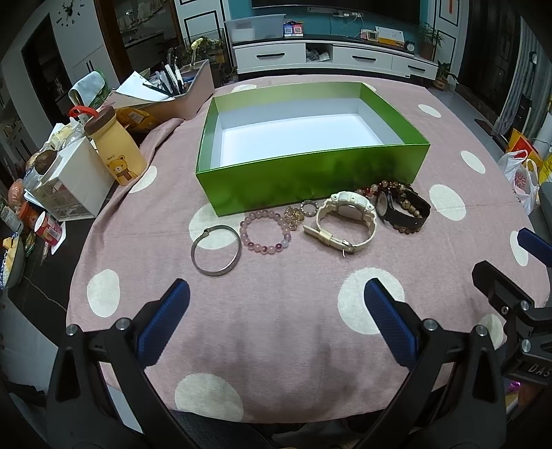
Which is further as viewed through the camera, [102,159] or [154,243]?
[102,159]

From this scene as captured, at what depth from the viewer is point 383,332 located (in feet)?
0.266

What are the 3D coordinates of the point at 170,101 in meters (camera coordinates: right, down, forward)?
(-0.226, -0.252, 0.365)

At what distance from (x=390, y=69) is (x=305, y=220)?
6.960 feet

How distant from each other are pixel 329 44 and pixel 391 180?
1844 millimetres

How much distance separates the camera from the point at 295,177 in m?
0.219

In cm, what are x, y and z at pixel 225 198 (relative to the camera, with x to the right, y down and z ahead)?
(-5.6, -2.3, 22.9)

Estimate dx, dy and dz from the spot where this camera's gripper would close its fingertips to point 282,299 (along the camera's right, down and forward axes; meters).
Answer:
(0.006, 0.043, 0.064)

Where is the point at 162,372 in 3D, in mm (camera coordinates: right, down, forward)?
(-117, 158, 151)

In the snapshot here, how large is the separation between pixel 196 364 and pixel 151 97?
0.453m

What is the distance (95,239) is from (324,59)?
202.7 cm

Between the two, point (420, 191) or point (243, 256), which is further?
point (420, 191)

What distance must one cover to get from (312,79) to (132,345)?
63.1cm

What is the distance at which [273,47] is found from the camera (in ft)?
4.361

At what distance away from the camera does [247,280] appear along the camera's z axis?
0.681 feet

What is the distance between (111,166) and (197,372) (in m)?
0.337

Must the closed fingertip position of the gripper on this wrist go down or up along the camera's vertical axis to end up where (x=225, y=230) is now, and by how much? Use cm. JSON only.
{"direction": "up", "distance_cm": 2.1}

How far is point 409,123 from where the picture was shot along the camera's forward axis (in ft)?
0.736

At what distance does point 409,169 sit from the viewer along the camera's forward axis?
23.0 centimetres

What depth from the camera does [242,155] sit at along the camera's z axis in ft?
1.033

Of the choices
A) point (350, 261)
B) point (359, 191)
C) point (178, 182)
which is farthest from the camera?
point (178, 182)

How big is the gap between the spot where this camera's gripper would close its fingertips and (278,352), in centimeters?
9.3

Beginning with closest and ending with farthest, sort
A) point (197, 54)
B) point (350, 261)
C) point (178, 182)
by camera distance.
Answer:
point (350, 261), point (178, 182), point (197, 54)

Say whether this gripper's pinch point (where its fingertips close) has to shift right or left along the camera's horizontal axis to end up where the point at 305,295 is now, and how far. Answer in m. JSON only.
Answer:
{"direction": "right", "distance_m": 0.028}

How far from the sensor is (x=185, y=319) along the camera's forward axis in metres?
0.186

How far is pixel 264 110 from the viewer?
0.345 m

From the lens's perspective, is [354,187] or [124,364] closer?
[124,364]
